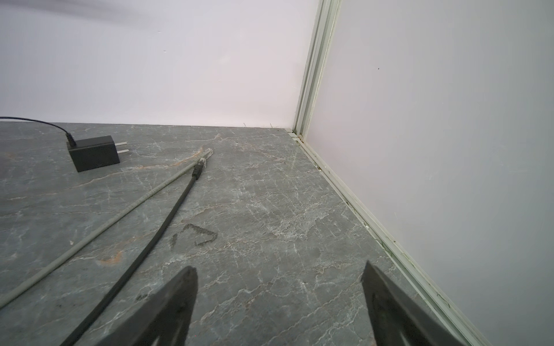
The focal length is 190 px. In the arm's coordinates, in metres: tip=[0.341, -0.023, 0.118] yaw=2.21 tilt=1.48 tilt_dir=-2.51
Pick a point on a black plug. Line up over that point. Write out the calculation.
Black plug: at (197, 171)
Where the gripper would land: below the image
Offset right in the image ~ -0.115 m
Offset up in the image ~ 0.203 m
Image right, in the arm's axes = (cos(yaw), sin(yaw)) = (cos(2.21), sin(2.21)) = (-0.597, 0.803)
Image up, in the arm's axes = (-sin(yaw), cos(yaw)) = (-0.803, -0.597)
Move = offset right * image right + offset up * image up = -0.115 * (-0.597, 0.803) + 0.203 * (-0.803, -0.597) = (-0.094, -0.214) m
New position = tip + move = (0.341, -0.023) + (-0.094, -0.214) = (0.247, -0.237) m
Distance to move = sqrt((-0.094)**2 + (-0.214)**2) = 0.234 m
Already lined up (within 0.02 m)? 0.234 >= 0.02, so no
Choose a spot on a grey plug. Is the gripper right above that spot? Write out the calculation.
Grey plug: at (207, 154)
Where the gripper would land: below the image
Offset right in the image ~ -0.116 m
Offset up in the image ~ 0.256 m
Image right, in the arm's axes = (cos(yaw), sin(yaw)) = (cos(2.21), sin(2.21)) = (-0.597, 0.803)
Image up, in the arm's axes = (-sin(yaw), cos(yaw)) = (-0.803, -0.597)
Move = offset right * image right + offset up * image up = -0.116 * (-0.597, 0.803) + 0.256 * (-0.803, -0.597) = (-0.136, -0.246) m
New position = tip + move = (0.341, -0.023) + (-0.136, -0.246) = (0.205, -0.269) m
Distance to move = sqrt((-0.136)**2 + (-0.246)**2) = 0.281 m
Lined up (within 0.02 m)? 0.281 >= 0.02, so no
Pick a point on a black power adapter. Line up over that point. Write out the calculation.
Black power adapter: at (94, 152)
Where the gripper would land: below the image
Offset right in the image ~ -0.252 m
Offset up in the image ~ 0.190 m
Image right, in the arm's axes = (cos(yaw), sin(yaw)) = (cos(2.21), sin(2.21)) = (-0.597, 0.803)
Image up, in the arm's axes = (-sin(yaw), cos(yaw)) = (-0.803, -0.597)
Move = offset right * image right + offset up * image up = -0.252 * (-0.597, 0.803) + 0.190 * (-0.803, -0.597) = (-0.002, -0.316) m
New position = tip + move = (0.341, -0.023) + (-0.002, -0.316) = (0.339, -0.339) m
Distance to move = sqrt((-0.002)**2 + (-0.316)**2) = 0.316 m
Already lined up (within 0.02 m)? 0.316 >= 0.02, so no
